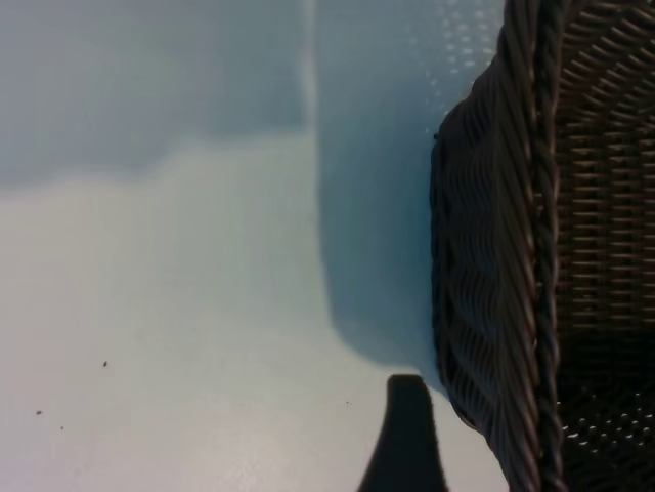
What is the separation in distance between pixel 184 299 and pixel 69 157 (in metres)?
0.059

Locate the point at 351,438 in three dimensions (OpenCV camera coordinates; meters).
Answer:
(0.007, 0.082, 0.214)

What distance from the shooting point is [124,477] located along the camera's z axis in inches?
7.25

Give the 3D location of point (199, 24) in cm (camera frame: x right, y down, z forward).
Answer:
(-4.5, -7.0, 17.9)

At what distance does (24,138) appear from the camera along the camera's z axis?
0.163 metres

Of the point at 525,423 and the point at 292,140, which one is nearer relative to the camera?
the point at 525,423

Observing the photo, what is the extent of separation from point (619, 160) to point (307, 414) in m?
0.173

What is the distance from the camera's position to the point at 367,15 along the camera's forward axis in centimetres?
20.1

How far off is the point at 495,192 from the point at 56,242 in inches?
5.33

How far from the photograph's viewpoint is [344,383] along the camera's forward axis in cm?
21.1

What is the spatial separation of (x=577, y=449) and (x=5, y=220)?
8.54 inches

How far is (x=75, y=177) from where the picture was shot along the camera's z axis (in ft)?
0.556

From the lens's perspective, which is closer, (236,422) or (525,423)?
(525,423)

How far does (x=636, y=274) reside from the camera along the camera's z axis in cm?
23.9

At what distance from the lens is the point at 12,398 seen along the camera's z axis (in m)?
0.169

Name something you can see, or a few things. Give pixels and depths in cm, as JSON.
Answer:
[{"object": "basket wall", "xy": [481, 267], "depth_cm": 17.1}]

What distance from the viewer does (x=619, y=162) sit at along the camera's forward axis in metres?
0.235
